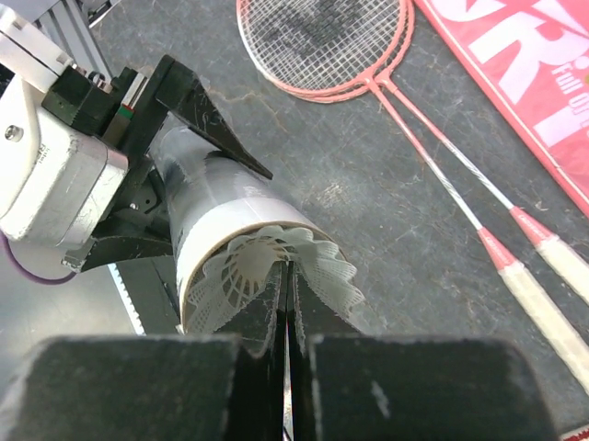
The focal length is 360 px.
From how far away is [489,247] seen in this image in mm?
371

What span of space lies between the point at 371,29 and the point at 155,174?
34.1cm

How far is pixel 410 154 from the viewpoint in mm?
420

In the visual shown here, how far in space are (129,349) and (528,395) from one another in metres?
0.036

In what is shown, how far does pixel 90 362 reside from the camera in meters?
0.032

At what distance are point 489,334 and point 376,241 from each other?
0.153 m

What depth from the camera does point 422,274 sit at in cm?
40.1

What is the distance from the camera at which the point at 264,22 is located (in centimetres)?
47.6

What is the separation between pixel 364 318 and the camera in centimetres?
41.2

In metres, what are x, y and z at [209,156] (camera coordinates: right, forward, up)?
(-0.055, 0.238, 0.043)

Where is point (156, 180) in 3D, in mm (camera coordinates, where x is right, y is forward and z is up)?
(-190, 502, 57)

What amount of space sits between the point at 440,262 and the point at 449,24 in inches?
10.76

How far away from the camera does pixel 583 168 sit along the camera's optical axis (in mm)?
362

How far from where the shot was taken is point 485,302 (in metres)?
0.382

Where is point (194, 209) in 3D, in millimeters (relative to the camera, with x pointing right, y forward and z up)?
(-42, 154, 5)

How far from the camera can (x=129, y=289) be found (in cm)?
49.3

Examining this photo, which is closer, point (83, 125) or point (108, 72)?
point (83, 125)

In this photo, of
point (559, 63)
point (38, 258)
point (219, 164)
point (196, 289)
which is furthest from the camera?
point (38, 258)

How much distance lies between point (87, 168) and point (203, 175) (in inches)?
3.20

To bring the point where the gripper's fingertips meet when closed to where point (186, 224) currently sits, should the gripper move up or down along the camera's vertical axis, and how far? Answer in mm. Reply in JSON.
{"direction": "up", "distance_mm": 19}

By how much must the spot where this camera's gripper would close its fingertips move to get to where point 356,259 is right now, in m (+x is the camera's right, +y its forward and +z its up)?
(0.077, 0.273, -0.024)

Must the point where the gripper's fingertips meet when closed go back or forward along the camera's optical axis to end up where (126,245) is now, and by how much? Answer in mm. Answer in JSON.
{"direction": "forward", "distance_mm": 63}

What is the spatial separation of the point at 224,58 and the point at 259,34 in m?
0.062

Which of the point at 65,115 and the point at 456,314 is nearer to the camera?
the point at 65,115

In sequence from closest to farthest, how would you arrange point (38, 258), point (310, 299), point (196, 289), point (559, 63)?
1. point (310, 299)
2. point (196, 289)
3. point (559, 63)
4. point (38, 258)

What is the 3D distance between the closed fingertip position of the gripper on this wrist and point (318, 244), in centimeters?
2.2

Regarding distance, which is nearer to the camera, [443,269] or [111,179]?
[111,179]
